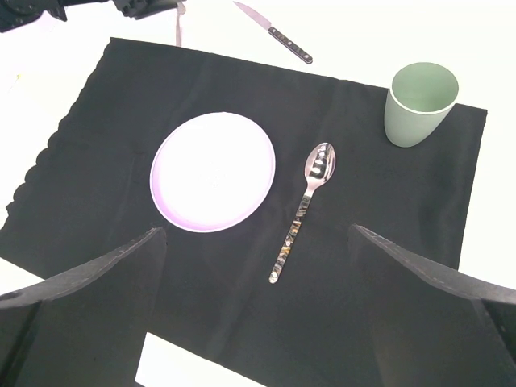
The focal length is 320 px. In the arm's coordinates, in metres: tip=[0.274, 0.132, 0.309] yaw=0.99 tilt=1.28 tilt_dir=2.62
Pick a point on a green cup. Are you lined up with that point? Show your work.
Green cup: at (423, 92)
Going straight down, the gripper lands at: (299, 293)
Gap right in the picture: about 0.181 m
Gap up in the picture: about 0.243 m
Picture right, in the arm's axes = (cos(yaw), sin(yaw)) = (cos(0.99), sin(0.99)) = (0.549, 0.836)
Picture up, in the arm's axes = (-sin(yaw), cos(yaw)) = (-0.836, 0.549)
Move = gap right * picture right + gap up * picture up = 0.181 * (0.549, 0.836) + 0.243 * (-0.836, 0.549) = (-0.104, 0.285) m
New position = tip + move = (0.274, 0.132) + (-0.104, 0.285) = (0.170, 0.417) m
Length of the move = sqrt((-0.104)^2 + 0.285^2) = 0.303 m
Lined up (within 0.02 m)? 0.303 >= 0.02, so no
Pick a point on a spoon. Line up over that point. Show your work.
Spoon: at (319, 167)
Going straight down, the gripper lands at: (299, 293)
Gap right in the picture: about 0.039 m
Gap up in the picture: about 0.169 m
Picture right, in the arm's axes = (cos(yaw), sin(yaw)) = (cos(0.99), sin(0.99)) = (0.549, 0.836)
Picture up, in the arm's axes = (-sin(yaw), cos(yaw)) = (-0.836, 0.549)
Move = gap right * picture right + gap up * picture up = 0.039 * (0.549, 0.836) + 0.169 * (-0.836, 0.549) = (-0.120, 0.125) m
New position = tip + move = (0.274, 0.132) + (-0.120, 0.125) = (0.154, 0.257) m
Length of the move = sqrt((-0.120)^2 + 0.125^2) = 0.173 m
Lined up before the move (within 0.02 m)? 0.173 >= 0.02, so no
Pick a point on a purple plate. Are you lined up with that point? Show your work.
Purple plate: at (214, 167)
Going straight down, the gripper lands at: (299, 293)
Gap right in the picture: about -0.125 m
Gap up in the picture: about 0.193 m
Picture right, in the arm's axes = (cos(yaw), sin(yaw)) = (cos(0.99), sin(0.99)) = (0.549, 0.836)
Picture up, in the arm's axes = (-sin(yaw), cos(yaw)) = (-0.836, 0.549)
Move = gap right * picture right + gap up * picture up = -0.125 * (0.549, 0.836) + 0.193 * (-0.836, 0.549) = (-0.230, 0.001) m
New position = tip + move = (0.274, 0.132) + (-0.230, 0.001) = (0.044, 0.133) m
Length of the move = sqrt((-0.230)^2 + 0.001^2) = 0.230 m
Lined up (within 0.02 m)? 0.230 >= 0.02, so no
